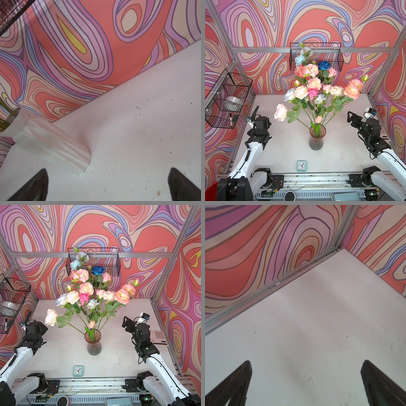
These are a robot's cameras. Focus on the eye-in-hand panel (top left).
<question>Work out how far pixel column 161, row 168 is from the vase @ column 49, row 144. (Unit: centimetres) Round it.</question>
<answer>Approximately 26 centimetres</answer>
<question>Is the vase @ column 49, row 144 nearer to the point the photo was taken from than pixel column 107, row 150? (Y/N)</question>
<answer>Y</answer>
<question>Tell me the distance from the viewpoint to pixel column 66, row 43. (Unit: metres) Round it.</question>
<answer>Approximately 0.49 metres</answer>
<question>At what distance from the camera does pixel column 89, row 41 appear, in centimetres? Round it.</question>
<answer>Approximately 48 centimetres</answer>
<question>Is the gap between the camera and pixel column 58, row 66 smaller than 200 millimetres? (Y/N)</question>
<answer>N</answer>
